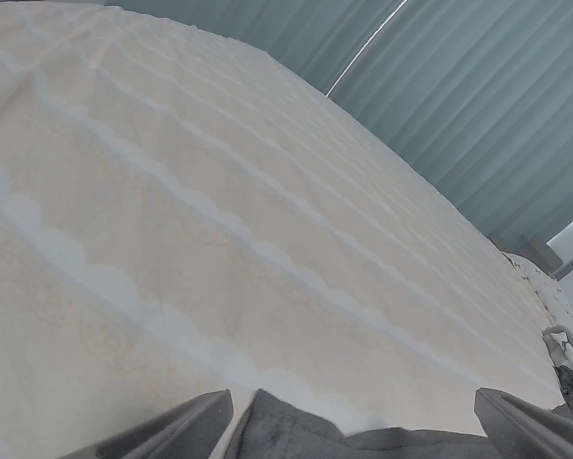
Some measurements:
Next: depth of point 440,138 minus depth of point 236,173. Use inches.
Depth difference is 41.1 inches.
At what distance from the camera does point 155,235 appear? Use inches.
I'd estimate 5.2 inches.
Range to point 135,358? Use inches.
About 3.4 inches.
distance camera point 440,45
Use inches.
The camera is 41.6 inches from point 440,45.
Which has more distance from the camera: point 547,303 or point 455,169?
Point 455,169, it's more distant.
